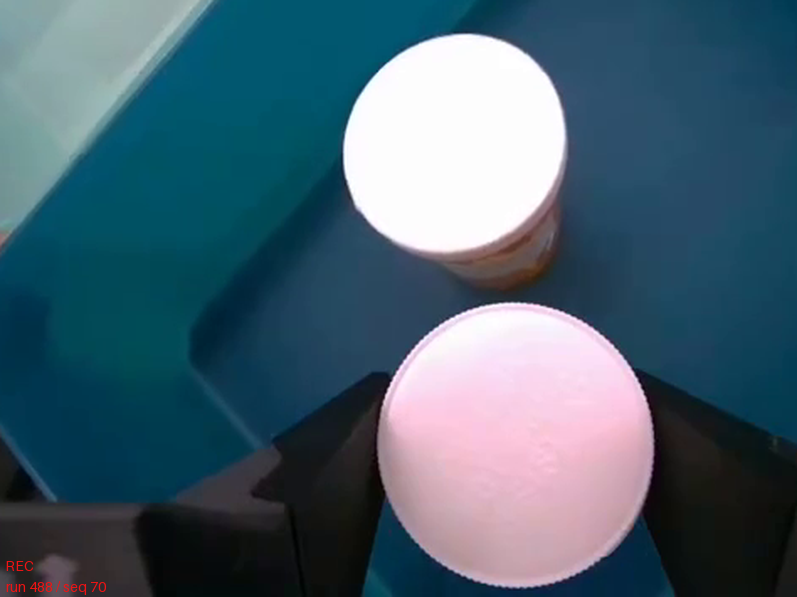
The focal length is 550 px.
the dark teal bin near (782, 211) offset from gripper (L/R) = Right 3.5 inches.
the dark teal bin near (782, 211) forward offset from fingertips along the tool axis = 2.5 inches.
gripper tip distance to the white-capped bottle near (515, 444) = 0.9 inches.
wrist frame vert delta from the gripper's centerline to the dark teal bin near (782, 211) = Up 1.0 inches.
